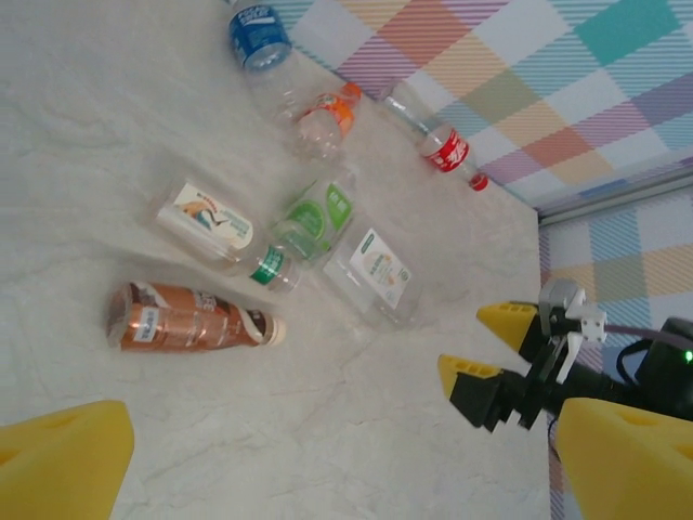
[INFO] proximity winner the spot at pixel 105,158 vs the spot at pixel 370,321: spot at pixel 105,158
[INFO] the spot at pixel 199,66 z-depth (cm): 48.0
[INFO] viewer distance to the spot at pixel 643,49 (cm): 54.6
